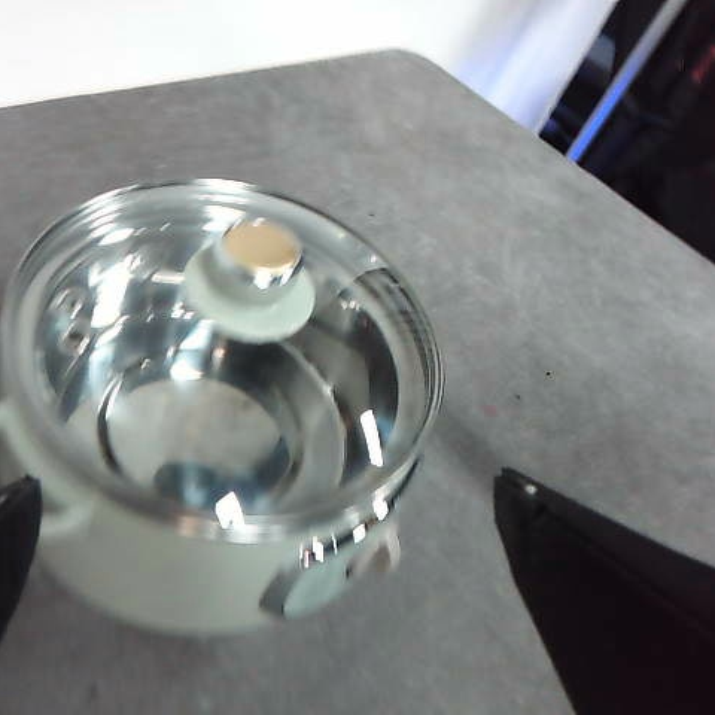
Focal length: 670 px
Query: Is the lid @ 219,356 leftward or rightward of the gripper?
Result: Left
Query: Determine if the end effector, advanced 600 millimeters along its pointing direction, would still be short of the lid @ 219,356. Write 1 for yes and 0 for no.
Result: 0
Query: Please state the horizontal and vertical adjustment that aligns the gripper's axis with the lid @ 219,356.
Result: Left: 36 millimeters; down: 101 millimeters
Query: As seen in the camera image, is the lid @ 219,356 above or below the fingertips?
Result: Above
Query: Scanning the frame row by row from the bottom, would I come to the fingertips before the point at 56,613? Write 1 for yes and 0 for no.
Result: 0
